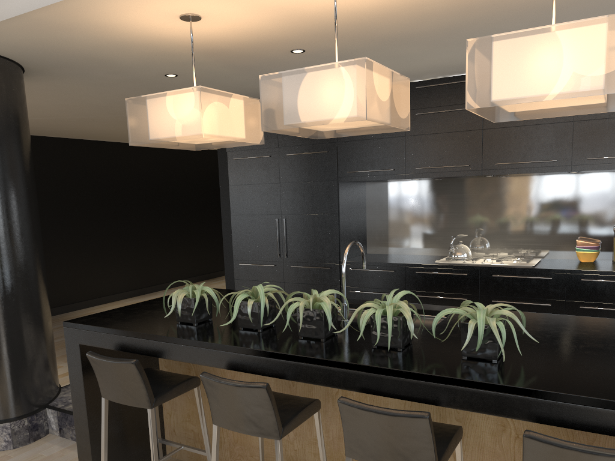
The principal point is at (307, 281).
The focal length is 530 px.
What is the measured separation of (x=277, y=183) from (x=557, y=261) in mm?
2955

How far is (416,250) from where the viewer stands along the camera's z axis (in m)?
5.86

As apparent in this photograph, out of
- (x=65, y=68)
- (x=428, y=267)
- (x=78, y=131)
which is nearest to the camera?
(x=65, y=68)

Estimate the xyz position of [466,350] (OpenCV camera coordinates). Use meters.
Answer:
(0.64, 0.28, 2.12)

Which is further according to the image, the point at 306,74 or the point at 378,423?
the point at 306,74

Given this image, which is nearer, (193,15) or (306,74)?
(306,74)

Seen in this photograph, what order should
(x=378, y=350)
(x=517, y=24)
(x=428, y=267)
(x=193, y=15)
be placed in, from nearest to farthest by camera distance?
(x=378, y=350) < (x=193, y=15) < (x=517, y=24) < (x=428, y=267)

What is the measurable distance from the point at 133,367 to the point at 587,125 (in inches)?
153

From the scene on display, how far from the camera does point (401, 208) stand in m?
5.87

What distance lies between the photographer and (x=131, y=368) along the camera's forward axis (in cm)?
264

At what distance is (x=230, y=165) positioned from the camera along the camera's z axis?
609cm

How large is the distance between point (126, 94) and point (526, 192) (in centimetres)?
399

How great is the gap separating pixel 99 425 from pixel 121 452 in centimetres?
27

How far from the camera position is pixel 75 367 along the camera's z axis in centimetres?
304

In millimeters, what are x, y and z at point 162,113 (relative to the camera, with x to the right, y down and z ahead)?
(-768, -888, 2808)

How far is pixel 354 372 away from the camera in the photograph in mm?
2123

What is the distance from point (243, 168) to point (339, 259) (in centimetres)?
155

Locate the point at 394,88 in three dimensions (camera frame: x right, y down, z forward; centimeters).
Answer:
(41, -91, 250)

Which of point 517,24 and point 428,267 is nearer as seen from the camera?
point 517,24

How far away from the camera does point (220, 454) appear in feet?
11.1

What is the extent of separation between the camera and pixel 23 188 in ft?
12.5

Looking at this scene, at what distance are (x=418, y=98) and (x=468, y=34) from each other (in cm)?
142

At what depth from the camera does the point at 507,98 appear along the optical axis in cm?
196
